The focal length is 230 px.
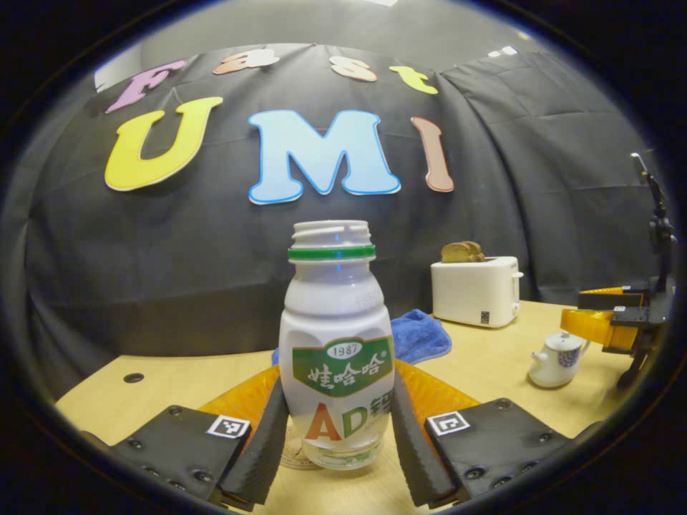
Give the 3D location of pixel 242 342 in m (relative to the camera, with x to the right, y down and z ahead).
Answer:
(-0.230, 0.222, 0.462)

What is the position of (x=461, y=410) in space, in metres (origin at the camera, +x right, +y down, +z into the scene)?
(0.048, 0.069, 0.063)

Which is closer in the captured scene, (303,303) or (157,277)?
(303,303)

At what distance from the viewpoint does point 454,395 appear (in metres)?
0.082

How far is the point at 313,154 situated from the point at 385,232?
0.938ft

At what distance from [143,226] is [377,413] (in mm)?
573

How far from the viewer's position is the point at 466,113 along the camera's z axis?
638 mm

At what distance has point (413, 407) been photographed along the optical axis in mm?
80

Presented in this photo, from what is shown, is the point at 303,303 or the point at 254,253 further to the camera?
the point at 254,253

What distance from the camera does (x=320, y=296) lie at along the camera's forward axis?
0.092 metres

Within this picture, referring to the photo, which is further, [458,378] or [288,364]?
[458,378]

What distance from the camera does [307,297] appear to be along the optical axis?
0.093m

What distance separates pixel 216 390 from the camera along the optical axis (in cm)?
29.4

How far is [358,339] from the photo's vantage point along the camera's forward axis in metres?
0.088

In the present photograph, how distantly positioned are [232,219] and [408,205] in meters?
0.450

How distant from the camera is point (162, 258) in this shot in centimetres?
39.2

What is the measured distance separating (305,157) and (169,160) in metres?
0.340
